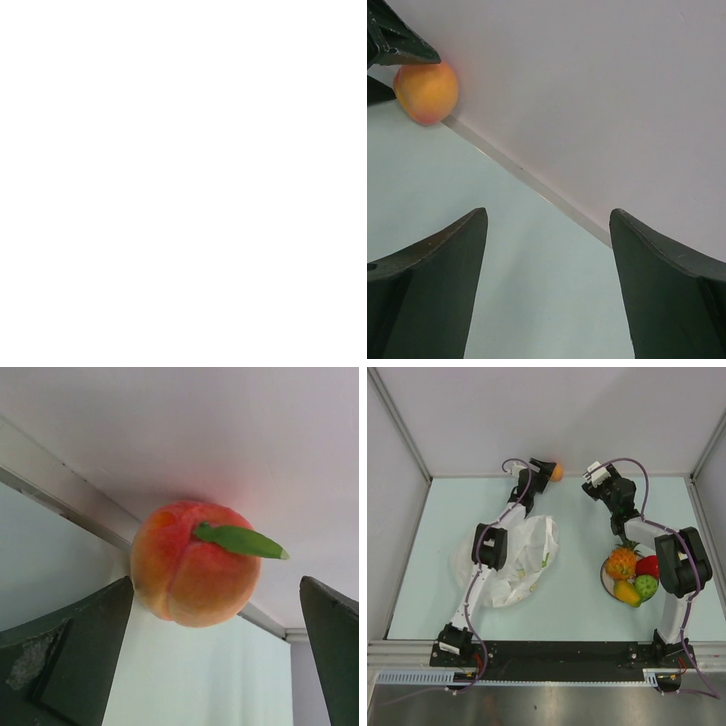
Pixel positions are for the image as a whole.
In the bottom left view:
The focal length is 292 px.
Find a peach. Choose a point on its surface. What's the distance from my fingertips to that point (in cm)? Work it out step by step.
Where the fingertips would meet: pixel (213, 578), depth ≈ 14.9 cm
Peach: pixel (192, 563), depth ≈ 13.9 cm
Ahead = object depth - fingertip depth = 13.9 - 14.9 = -1.0 cm
Right of the fingertips ≈ -1.0 cm
Down from the fingertips ≈ -0.8 cm
Total distance = sqrt(ahead^2 + right^2 + down^2) = sqrt((-1.0)^2 + (-1.0)^2 + (-0.8)^2) = 1.6 cm
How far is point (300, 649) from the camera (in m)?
0.711
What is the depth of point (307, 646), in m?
0.710
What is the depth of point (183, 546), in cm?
14.1
